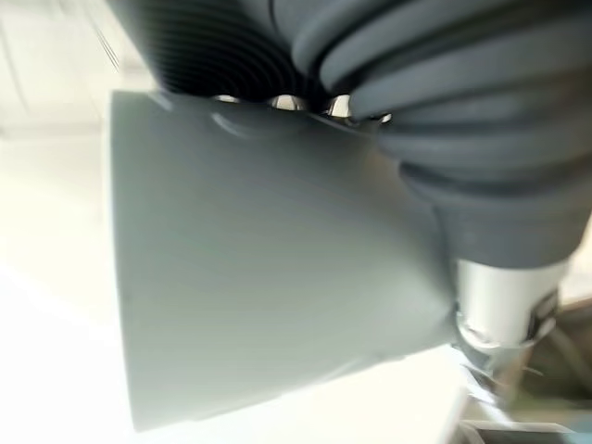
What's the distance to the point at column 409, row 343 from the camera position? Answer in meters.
0.082 m
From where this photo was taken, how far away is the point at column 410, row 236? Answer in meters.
0.082 m
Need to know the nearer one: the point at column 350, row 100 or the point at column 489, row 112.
the point at column 489, row 112
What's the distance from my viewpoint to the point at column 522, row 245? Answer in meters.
0.064 m
